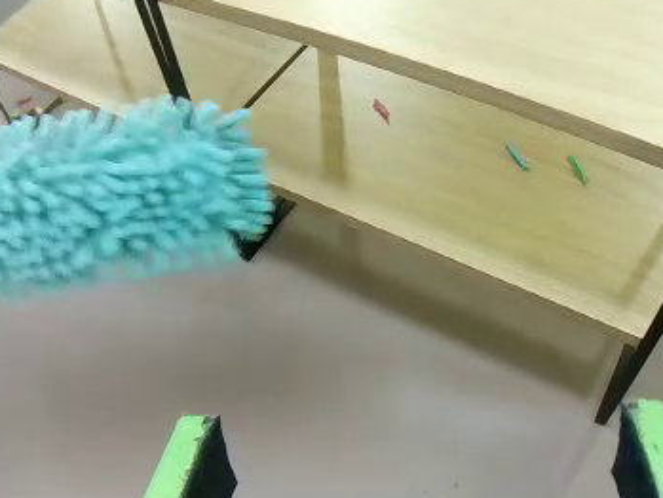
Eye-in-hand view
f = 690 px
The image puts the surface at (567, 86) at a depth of 346 millimetres.
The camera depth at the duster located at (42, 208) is 372 millimetres.
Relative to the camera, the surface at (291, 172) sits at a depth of 574 millimetres.
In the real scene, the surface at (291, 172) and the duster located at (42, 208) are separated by 245 millimetres, point to point.
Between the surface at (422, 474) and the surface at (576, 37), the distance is 385 millimetres.
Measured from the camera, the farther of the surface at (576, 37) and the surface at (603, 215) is the surface at (603, 215).
